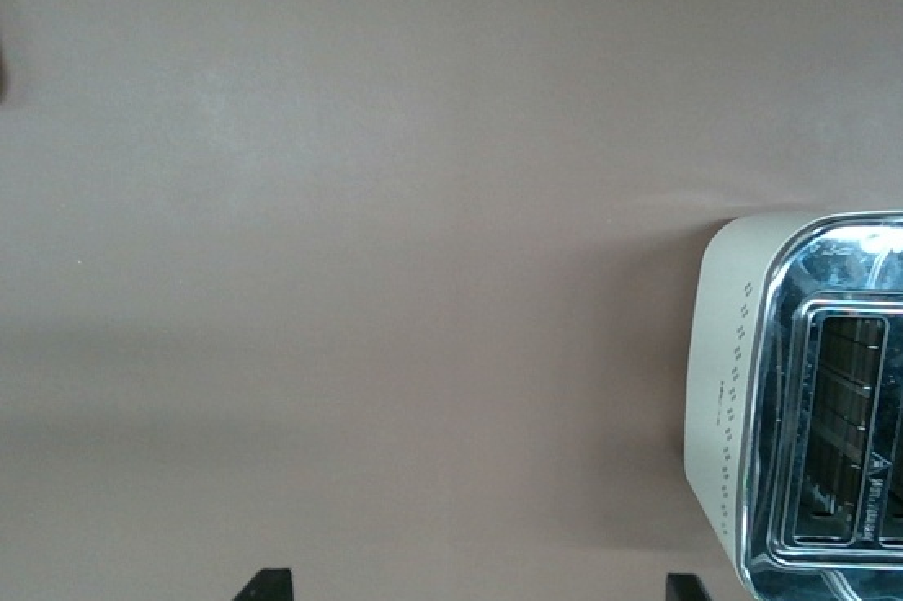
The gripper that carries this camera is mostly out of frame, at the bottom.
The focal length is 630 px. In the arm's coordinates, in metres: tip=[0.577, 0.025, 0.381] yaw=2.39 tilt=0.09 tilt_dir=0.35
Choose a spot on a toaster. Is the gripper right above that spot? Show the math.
Toaster: pixel (858, 347)
Spot straight below the gripper: (527, 340)
Error right in the picture: about 0.197 m
Error up in the picture: about 0.022 m
Picture right, in the arm's axes = (cos(yaw), sin(yaw)) = (cos(2.39), sin(2.39)) = (-0.731, 0.683)
Picture up, in the arm's axes = (-sin(yaw), cos(yaw)) = (-0.683, -0.731)
Move = error right * picture right + error up * picture up = 0.197 * (-0.731, 0.683) + 0.022 * (-0.683, -0.731) = (-0.159, 0.118) m
Goal = tip + move = (0.577, 0.025) + (-0.159, 0.118) = (0.418, 0.143) m
Distance to move = sqrt((-0.159)^2 + 0.118^2) = 0.198 m
Lined up (within 0.02 m)? 0.198 >= 0.02, so no
